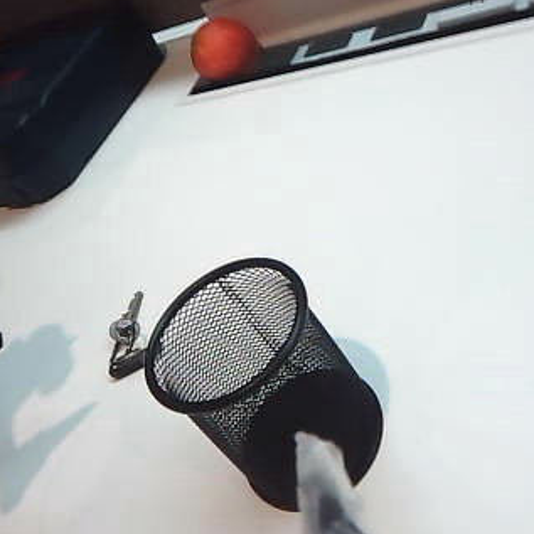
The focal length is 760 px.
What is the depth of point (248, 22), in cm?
83.9
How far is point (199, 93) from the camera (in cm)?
82.7
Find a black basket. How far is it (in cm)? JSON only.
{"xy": [243, 361], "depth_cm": 41.9}
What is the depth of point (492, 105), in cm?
54.5
